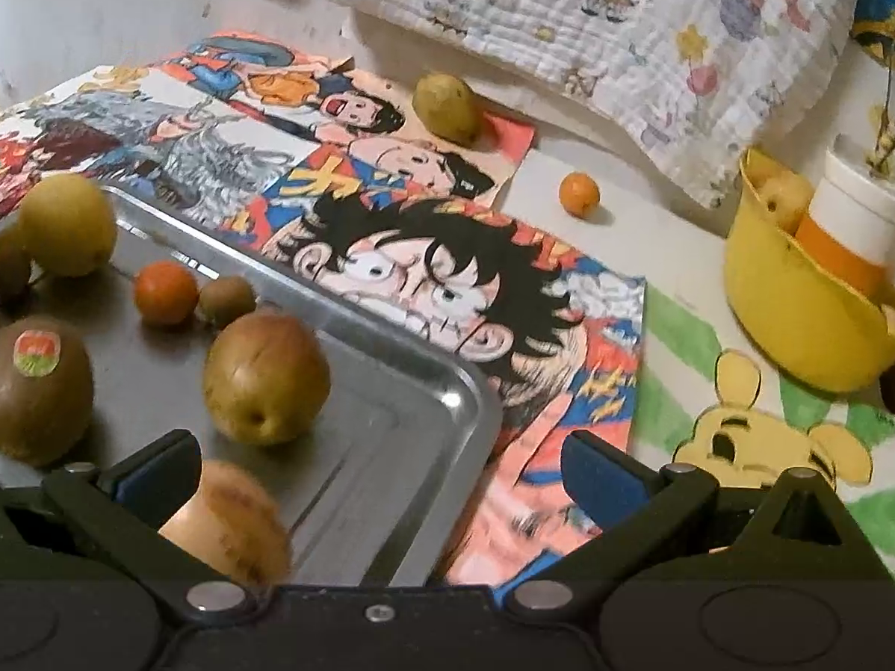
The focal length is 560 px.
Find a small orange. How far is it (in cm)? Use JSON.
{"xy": [580, 192], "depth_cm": 41.6}
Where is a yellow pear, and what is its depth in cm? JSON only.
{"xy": [69, 226], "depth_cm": 25.7}
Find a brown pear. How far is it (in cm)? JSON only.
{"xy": [267, 381], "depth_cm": 20.2}
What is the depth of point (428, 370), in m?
0.275
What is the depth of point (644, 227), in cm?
43.9
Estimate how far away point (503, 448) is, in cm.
24.8
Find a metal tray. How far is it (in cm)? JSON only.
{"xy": [418, 444], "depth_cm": 24.8}
